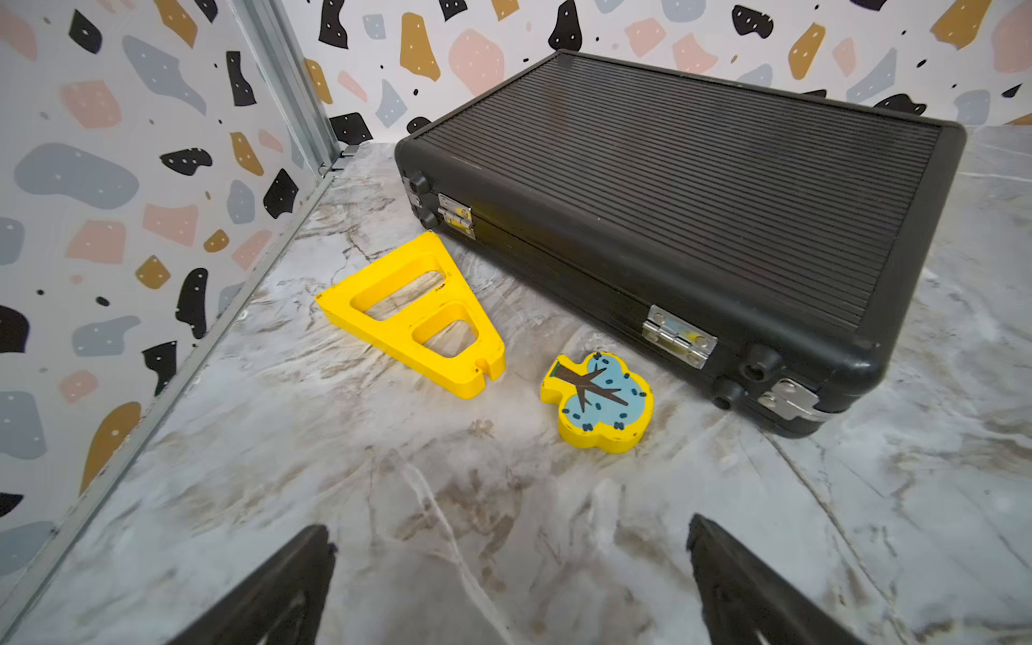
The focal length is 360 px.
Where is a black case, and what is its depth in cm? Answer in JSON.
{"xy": [736, 205], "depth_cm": 19.3}
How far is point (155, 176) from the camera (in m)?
0.275
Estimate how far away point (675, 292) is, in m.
0.167
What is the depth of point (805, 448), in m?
0.177
